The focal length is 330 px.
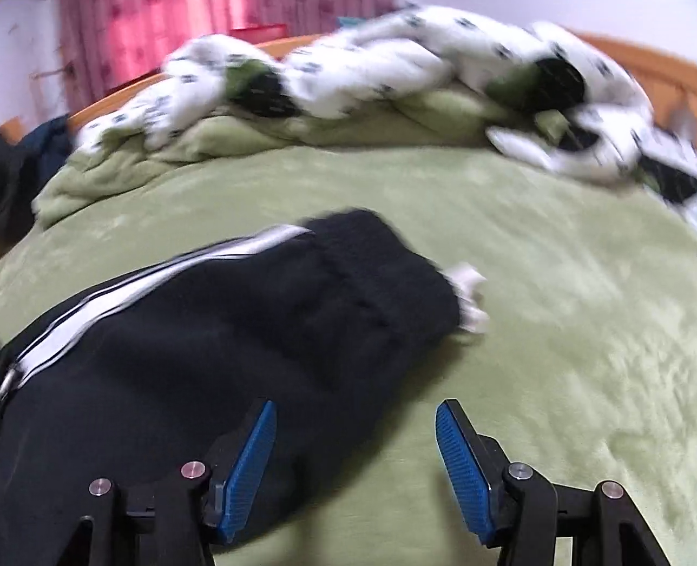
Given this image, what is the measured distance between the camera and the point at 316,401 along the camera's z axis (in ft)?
0.559

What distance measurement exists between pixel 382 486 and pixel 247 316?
123 mm

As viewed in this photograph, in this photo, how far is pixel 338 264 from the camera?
20.8 centimetres

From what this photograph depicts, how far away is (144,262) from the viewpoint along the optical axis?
0.366 m

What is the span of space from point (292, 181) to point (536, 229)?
35.0cm

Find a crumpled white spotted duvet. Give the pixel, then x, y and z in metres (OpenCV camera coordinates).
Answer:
[403,71], at (0.090, -0.367, 0.486)

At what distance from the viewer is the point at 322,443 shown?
0.158m

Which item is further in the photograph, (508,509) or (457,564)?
(457,564)

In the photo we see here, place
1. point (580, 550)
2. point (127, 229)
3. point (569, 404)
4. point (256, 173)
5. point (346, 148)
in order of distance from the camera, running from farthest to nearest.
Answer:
point (346, 148) → point (256, 173) → point (127, 229) → point (569, 404) → point (580, 550)

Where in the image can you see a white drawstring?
[468,298]

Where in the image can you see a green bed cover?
(592, 342)

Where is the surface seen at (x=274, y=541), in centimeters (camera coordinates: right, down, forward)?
(-4.0, 13.2, 13.1)

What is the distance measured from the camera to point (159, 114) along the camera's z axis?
57.2 centimetres

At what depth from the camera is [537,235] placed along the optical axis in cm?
33.1

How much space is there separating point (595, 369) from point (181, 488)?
255 millimetres

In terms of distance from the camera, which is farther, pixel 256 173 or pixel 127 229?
pixel 256 173

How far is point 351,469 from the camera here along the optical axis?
0.534 feet

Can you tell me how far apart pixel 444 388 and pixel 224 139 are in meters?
0.645

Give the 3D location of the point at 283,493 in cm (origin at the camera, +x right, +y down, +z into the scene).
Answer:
(-3.4, 10.5, 14.3)

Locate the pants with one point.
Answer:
[197, 363]

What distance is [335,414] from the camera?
0.166m
